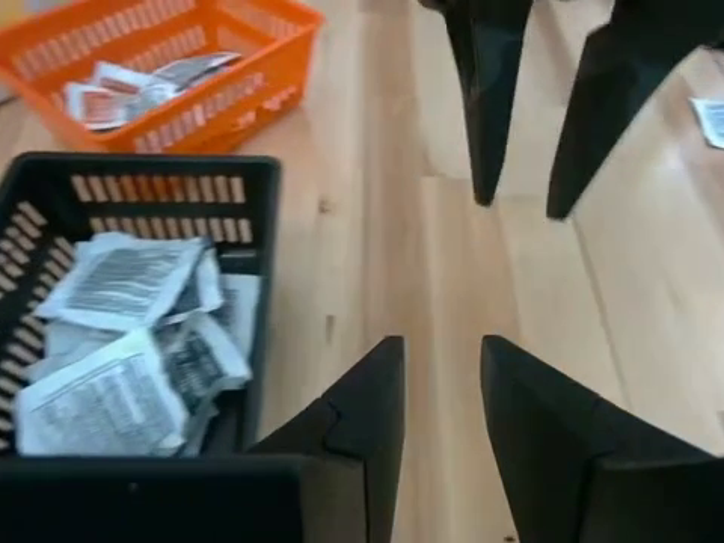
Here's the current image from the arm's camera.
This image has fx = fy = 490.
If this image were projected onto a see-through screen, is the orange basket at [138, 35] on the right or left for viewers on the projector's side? left
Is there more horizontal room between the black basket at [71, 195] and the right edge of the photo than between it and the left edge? yes
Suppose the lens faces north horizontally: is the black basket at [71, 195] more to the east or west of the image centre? west
